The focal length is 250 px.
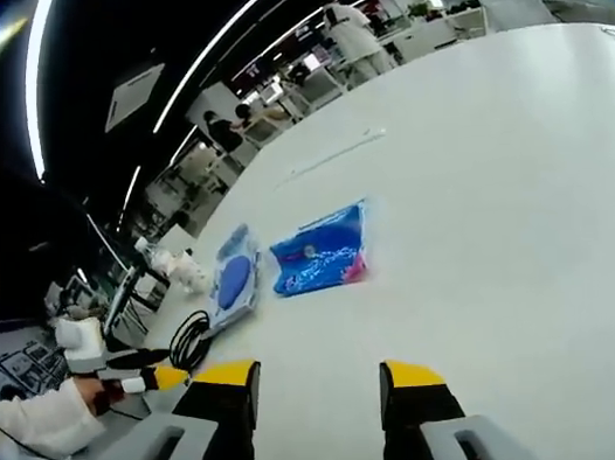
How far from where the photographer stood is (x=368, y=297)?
0.660ft

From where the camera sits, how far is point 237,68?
179.69 inches

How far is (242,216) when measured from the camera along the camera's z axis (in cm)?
62.2

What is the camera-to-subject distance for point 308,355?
199 millimetres

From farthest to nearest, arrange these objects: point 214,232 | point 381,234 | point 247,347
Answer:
point 214,232, point 247,347, point 381,234

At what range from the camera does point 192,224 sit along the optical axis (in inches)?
187.80

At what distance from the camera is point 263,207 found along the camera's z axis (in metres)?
0.551

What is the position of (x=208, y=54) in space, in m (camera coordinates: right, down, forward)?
(-1.819, -3.249, 3.402)

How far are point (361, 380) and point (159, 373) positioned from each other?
0.255 m

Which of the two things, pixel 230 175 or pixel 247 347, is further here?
pixel 230 175

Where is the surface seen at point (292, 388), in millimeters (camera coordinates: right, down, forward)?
(-14, 137, 182)

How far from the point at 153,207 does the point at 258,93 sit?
3429 millimetres

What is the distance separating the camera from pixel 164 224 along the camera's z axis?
489.4 cm

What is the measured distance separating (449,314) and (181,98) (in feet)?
20.437

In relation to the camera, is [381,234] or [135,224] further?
[135,224]

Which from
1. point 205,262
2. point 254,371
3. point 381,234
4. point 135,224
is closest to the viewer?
point 254,371

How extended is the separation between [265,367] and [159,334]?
0.477m

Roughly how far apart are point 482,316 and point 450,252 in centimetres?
6.2

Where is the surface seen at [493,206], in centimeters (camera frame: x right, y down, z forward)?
(15.9, -2.3, 16.7)

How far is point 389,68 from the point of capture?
7.089 ft

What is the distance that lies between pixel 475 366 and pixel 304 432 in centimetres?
13.5

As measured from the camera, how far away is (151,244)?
0.480 metres

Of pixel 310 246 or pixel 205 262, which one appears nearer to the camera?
pixel 310 246
